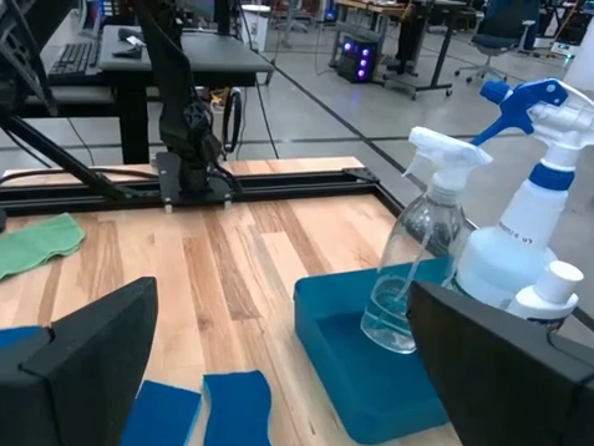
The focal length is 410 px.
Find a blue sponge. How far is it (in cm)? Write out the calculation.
Location: (239, 393)
Opposite edges: (211, 410), (270, 409)
Apparent size = sqrt((270 - 211)^2 + (410 - 409)^2) = 59 px
Actual size ≈ 5.9 cm
Depth = focal length * actual size / apparent size = 410 * 5.9 / 59 = 41.0 cm
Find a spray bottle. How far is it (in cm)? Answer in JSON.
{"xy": [508, 256], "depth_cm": 39.4}
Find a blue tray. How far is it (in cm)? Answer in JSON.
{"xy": [380, 391], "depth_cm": 44.5}
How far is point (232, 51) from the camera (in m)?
1.267
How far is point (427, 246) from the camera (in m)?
0.419
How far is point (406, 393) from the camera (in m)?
0.447
